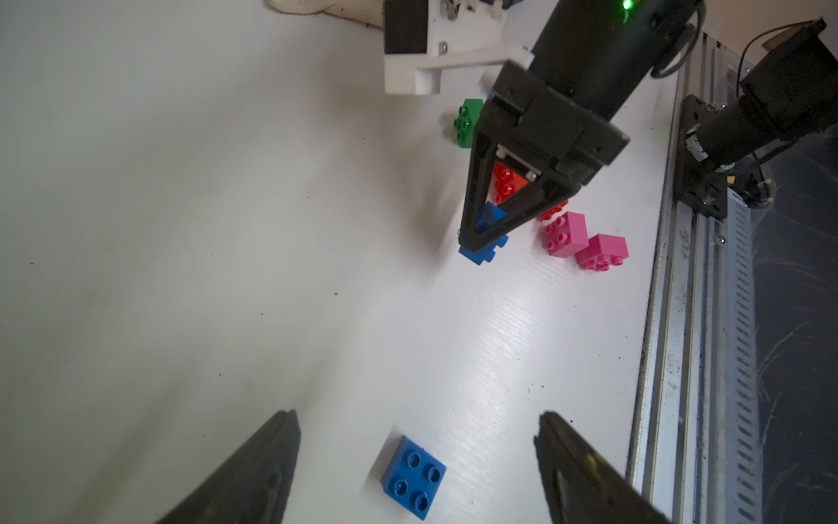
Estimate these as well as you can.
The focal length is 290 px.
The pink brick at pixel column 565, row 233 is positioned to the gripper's right.
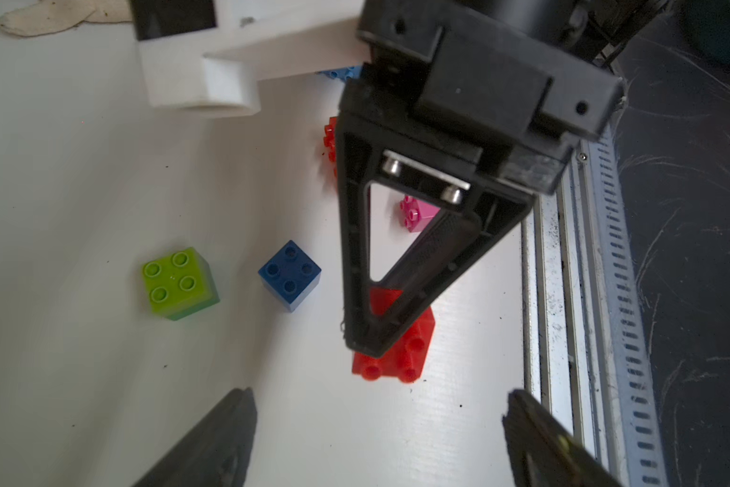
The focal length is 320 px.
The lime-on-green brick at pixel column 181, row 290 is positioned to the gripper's left.
